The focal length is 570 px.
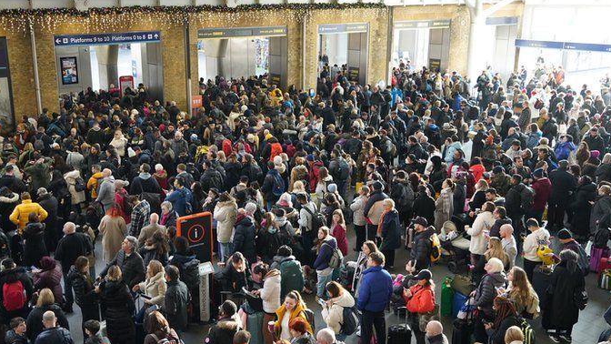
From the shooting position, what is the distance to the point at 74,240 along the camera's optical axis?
24.4 ft

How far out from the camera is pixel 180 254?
24.4 ft

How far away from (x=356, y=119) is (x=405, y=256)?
5.72 m

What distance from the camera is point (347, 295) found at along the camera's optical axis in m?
6.27

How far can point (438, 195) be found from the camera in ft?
33.8

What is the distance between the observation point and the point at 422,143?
12693 millimetres

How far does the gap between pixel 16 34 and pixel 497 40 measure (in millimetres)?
25719

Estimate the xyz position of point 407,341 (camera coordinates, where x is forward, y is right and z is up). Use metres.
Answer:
(7.17, 1.23, -2.05)

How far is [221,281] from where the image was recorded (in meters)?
7.59

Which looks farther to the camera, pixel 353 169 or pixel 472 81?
pixel 472 81

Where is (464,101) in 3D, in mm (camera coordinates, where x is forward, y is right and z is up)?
(19410, 5239, 2363)

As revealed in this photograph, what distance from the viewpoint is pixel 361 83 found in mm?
25002

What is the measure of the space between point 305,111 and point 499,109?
5.42m

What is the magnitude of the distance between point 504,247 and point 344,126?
27.0 ft

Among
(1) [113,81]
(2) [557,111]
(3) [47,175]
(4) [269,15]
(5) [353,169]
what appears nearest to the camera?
(3) [47,175]

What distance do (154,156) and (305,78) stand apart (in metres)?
11.9

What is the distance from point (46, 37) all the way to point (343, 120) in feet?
28.7

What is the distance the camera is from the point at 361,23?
23699 millimetres

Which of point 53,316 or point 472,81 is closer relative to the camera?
point 53,316

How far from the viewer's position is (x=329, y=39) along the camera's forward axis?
3276 cm

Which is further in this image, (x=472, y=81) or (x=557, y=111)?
(x=472, y=81)

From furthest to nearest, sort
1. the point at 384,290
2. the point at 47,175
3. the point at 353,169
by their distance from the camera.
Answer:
the point at 353,169, the point at 47,175, the point at 384,290

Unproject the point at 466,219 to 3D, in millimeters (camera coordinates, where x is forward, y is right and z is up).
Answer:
(10114, 2744, -807)
